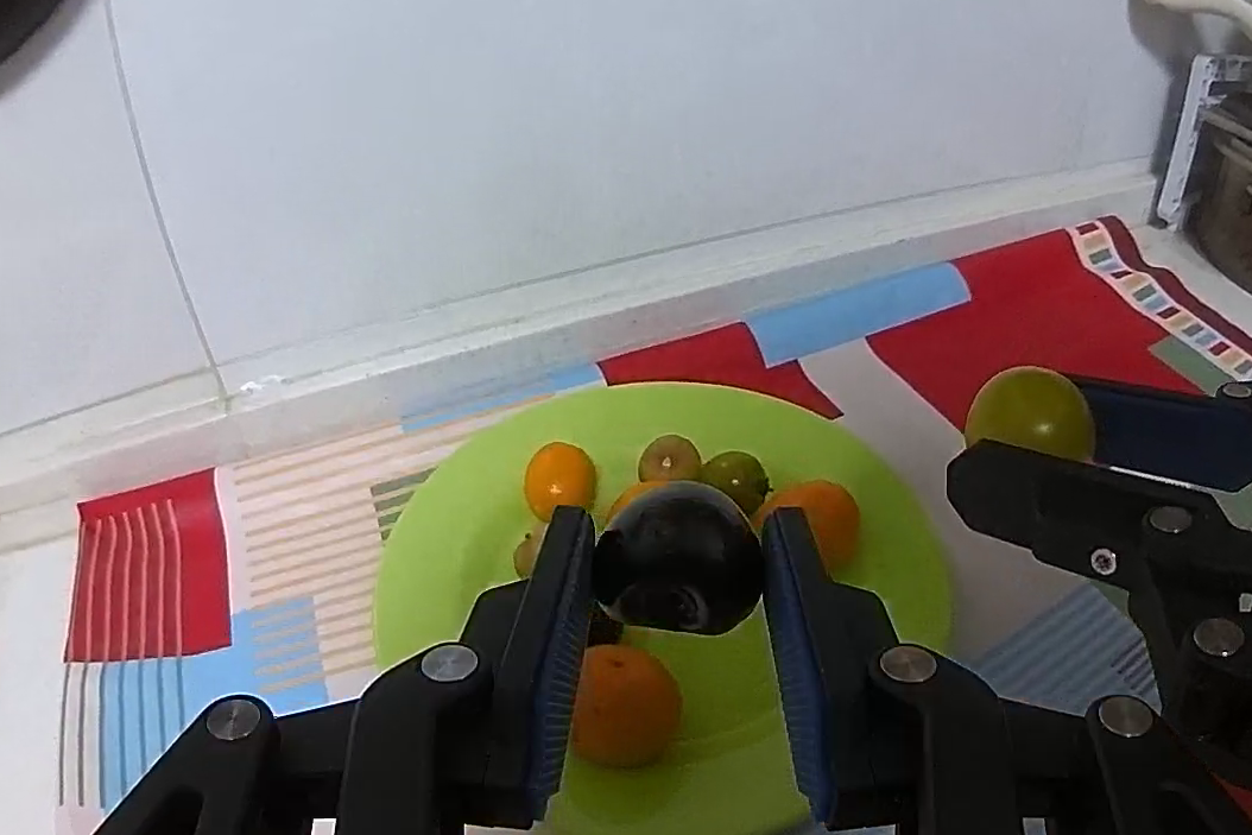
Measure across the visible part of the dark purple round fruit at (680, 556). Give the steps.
Actual span: about 2.4 cm
Edge pixels: (673, 632), (687, 481)
Span in the image = sqrt((687 - 673)^2 + (632 - 481)^2) = 152 px
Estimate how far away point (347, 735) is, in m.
0.067
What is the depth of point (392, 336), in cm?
33.1
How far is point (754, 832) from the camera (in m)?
0.178
